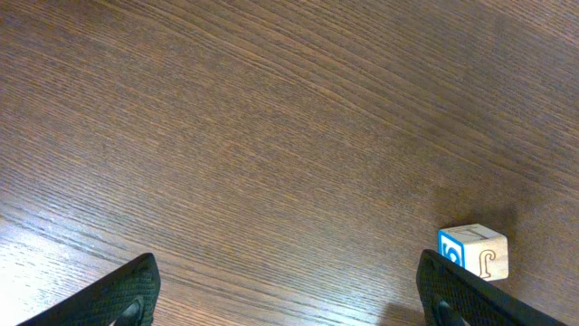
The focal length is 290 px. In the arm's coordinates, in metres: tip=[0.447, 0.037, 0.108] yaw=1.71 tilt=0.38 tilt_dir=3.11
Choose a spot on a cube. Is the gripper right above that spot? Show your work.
Cube: at (471, 244)
Going straight down, the gripper lands at: (278, 197)
Error right in the image ≈ 0.127 m
Error up in the image ≈ -0.026 m
Image right, in the arm's axes = (cos(yaw), sin(yaw)) = (cos(1.71), sin(1.71)) = (-0.139, 0.990)
Image up, in the arm's axes = (-sin(yaw), cos(yaw)) = (-0.990, -0.139)
Move = error right × image right + error up × image up = 0.127 × (-0.139, 0.990) + (-0.026) × (-0.990, -0.139) = (0.008, 0.129) m
New position = tip + move = (0.447, 0.037) + (0.008, 0.129) = (0.455, 0.166) m
Length of the move = √(0.008² + 0.129²) = 0.129 m
Lined up (within 0.02 m)? 0.129 ≥ 0.02, so no
